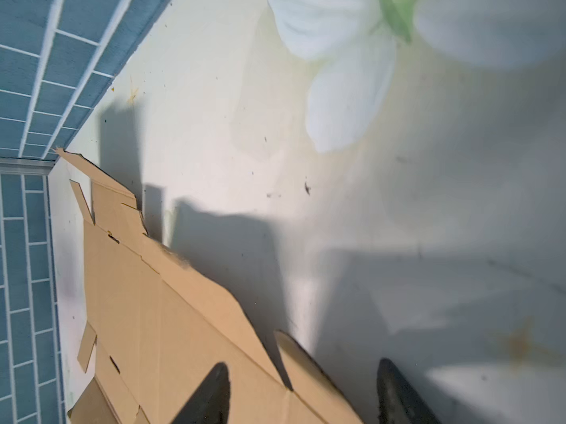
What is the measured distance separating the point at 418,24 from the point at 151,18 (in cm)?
27.5

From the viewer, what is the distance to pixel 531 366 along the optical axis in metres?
0.065

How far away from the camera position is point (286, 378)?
0.123m

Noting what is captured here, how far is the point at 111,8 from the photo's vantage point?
0.264 metres

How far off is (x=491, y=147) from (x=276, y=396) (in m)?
0.123

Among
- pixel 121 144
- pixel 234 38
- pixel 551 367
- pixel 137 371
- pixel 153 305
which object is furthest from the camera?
pixel 121 144

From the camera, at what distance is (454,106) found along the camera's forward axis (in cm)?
7.8

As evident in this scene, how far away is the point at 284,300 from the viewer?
0.129 meters

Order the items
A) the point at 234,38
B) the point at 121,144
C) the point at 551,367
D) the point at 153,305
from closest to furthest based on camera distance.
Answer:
1. the point at 551,367
2. the point at 234,38
3. the point at 153,305
4. the point at 121,144

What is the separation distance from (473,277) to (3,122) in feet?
2.318

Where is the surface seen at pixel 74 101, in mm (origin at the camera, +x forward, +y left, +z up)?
(439, 317, 158)

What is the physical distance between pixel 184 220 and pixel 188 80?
9.0cm

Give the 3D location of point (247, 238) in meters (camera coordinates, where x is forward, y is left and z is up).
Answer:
(0.149, 0.019, -0.014)

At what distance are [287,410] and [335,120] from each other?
0.117 metres

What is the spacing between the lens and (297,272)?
0.123 m

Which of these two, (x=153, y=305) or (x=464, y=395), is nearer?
(x=464, y=395)

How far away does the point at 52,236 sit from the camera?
0.775 metres

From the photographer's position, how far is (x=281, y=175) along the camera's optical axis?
129 mm

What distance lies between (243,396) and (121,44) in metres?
0.352

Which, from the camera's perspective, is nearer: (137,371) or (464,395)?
(464,395)

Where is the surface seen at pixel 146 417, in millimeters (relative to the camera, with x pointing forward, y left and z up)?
(238, 119, -169)

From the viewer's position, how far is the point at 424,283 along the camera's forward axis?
0.084 metres

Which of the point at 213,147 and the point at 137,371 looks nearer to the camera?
the point at 213,147
